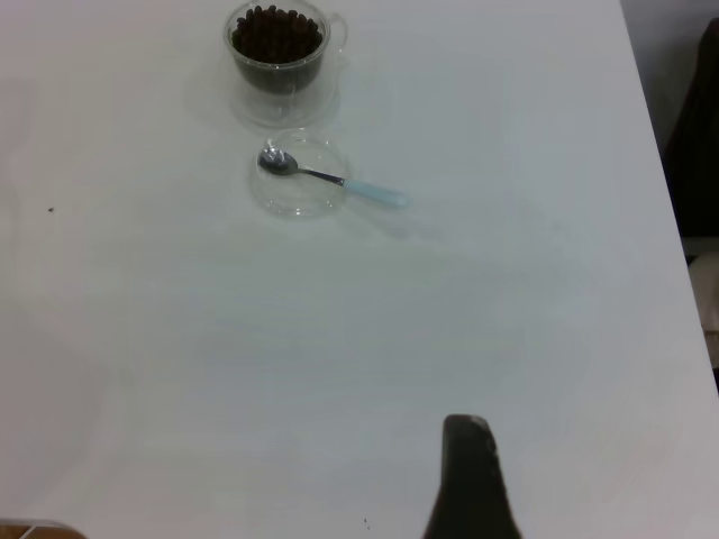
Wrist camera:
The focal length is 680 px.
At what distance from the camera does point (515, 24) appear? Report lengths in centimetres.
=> About 68.1 cm
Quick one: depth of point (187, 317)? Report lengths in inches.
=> About 20.0 in
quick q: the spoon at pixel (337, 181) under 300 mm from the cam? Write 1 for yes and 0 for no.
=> 0
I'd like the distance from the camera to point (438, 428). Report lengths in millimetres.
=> About 472 mm
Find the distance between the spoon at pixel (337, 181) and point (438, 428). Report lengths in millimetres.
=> About 224 mm
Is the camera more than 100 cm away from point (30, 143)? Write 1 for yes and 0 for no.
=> 0
